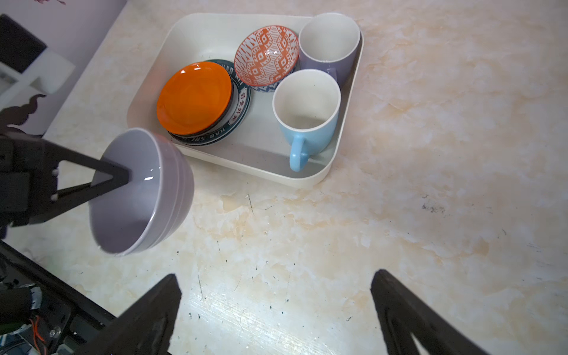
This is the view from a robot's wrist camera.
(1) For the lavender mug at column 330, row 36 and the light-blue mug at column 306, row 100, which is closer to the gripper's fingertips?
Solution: The light-blue mug.
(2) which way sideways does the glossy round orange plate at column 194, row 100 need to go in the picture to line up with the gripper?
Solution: Right.
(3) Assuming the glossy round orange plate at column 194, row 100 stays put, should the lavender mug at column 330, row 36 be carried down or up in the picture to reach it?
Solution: Down.
